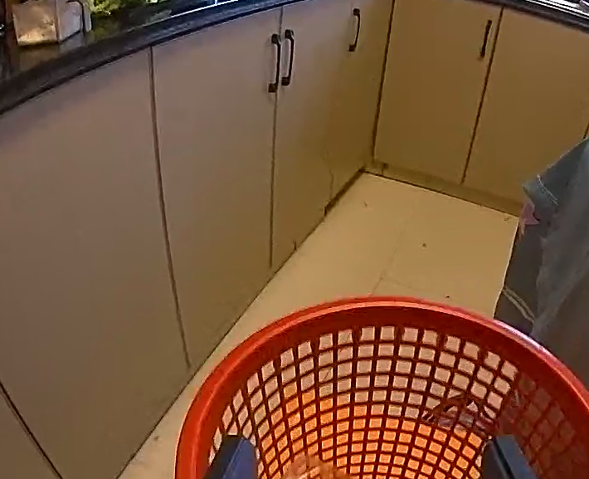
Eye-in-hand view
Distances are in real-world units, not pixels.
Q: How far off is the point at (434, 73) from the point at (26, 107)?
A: 141.5 cm
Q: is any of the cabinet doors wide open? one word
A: No
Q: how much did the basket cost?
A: Can't tell the basket's price from a photo.
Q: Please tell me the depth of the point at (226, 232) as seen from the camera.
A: 108.0 cm
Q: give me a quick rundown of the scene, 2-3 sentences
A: Looks like a kitchen with plain beige cabinets with dark handles under a dark countertop, and a light tiled floor. A red plastic basket with a grid of holes fills the bottom of the view. Some grey-blue fabric is partly visible at the right edge.
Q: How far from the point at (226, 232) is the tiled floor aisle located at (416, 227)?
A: 79.4 cm
